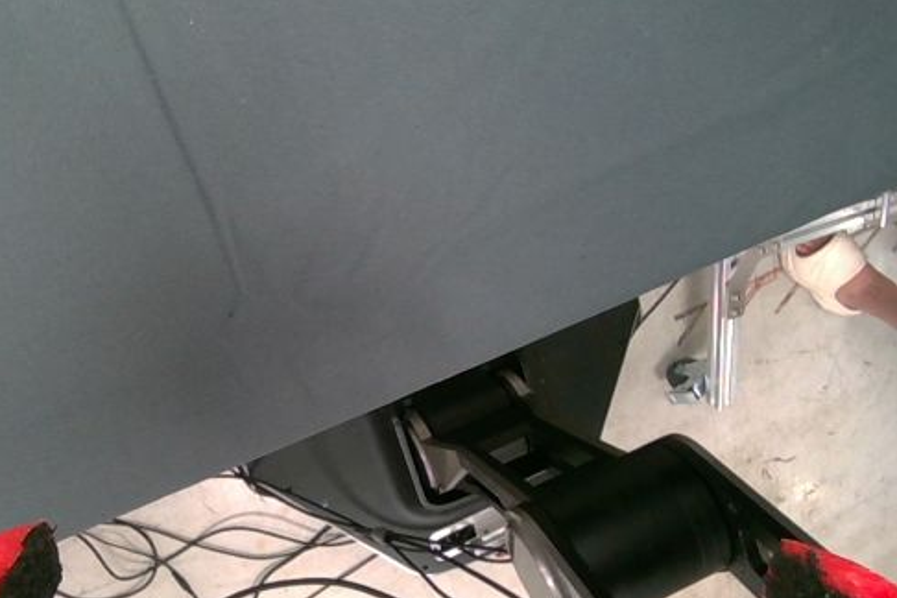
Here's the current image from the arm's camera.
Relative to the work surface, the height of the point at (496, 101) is 0.0 cm.
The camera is 26.9 cm above the work surface.
